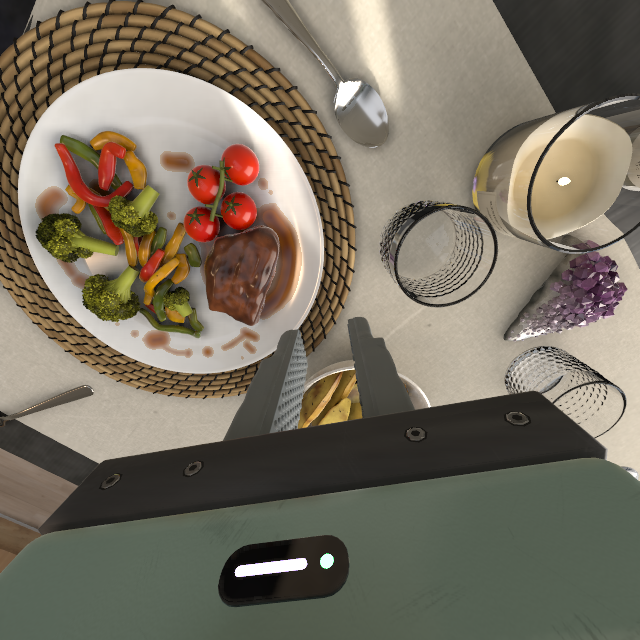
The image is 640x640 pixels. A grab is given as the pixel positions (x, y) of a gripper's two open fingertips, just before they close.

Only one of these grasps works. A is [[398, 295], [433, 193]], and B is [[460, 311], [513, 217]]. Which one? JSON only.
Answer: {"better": "A", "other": "slips"}

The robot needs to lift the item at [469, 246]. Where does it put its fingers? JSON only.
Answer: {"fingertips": [[391, 279], [444, 200]]}

